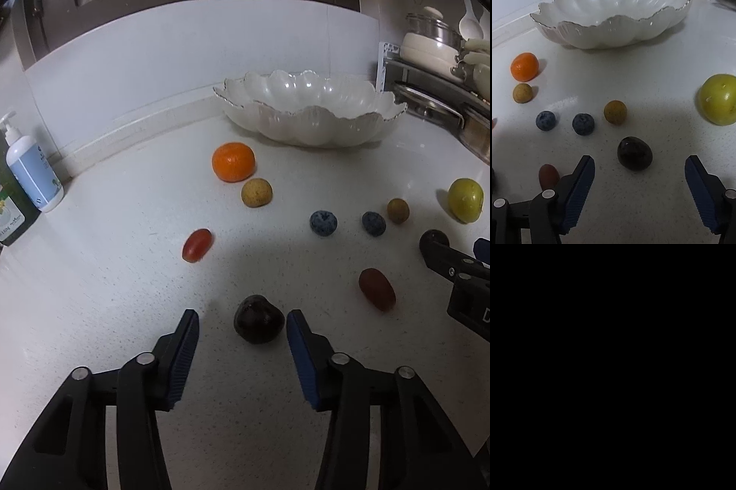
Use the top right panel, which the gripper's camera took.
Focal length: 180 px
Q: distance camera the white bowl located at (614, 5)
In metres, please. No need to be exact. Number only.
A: 0.34
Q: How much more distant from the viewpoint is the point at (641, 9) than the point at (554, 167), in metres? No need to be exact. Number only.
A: 0.17
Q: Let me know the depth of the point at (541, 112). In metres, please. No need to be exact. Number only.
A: 0.20
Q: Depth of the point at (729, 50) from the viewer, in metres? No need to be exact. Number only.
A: 0.22
